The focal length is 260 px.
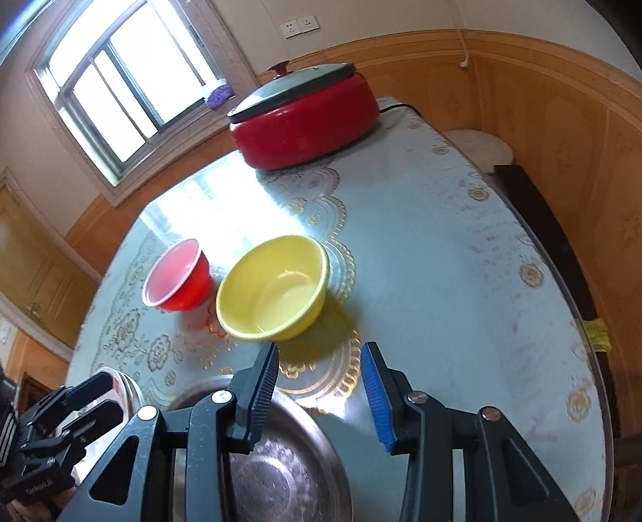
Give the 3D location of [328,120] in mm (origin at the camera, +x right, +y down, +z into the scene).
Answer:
(14, -250, 408)

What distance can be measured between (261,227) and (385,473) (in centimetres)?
34.6

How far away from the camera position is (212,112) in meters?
1.151

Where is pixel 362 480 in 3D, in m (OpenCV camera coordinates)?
(0.030, 0.154, 0.131)

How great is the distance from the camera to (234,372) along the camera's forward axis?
231mm

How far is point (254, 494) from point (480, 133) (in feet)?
5.263

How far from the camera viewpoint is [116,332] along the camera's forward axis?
1.235 feet

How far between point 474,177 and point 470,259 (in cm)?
14.3

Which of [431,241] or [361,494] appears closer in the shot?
[361,494]

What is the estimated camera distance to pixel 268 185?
0.468 m

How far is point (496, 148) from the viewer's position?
3.157 ft

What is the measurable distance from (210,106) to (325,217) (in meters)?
1.232

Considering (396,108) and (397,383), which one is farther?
(396,108)

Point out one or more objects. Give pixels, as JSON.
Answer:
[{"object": "steel bowl", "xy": [283, 468]}]

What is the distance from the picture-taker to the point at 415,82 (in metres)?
1.033

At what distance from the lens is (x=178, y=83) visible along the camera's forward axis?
1071 mm

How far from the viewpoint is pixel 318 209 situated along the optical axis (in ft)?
1.160

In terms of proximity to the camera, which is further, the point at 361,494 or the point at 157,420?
the point at 361,494
